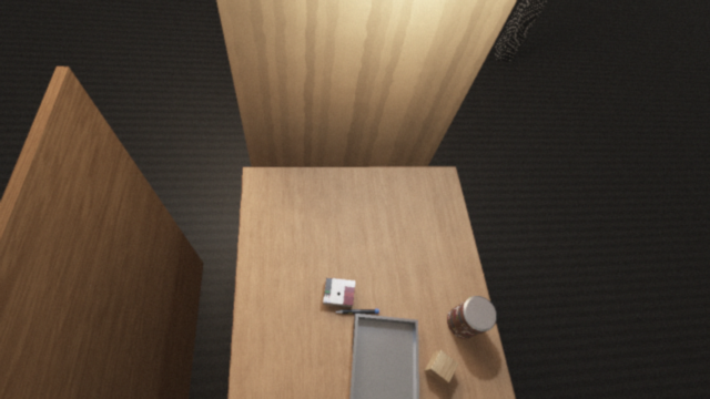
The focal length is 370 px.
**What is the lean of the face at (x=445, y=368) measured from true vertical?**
90 deg

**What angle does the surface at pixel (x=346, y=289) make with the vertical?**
89 deg

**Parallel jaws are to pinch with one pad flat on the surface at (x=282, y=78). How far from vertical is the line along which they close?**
90 deg

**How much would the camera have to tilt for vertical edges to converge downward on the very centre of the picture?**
30 deg

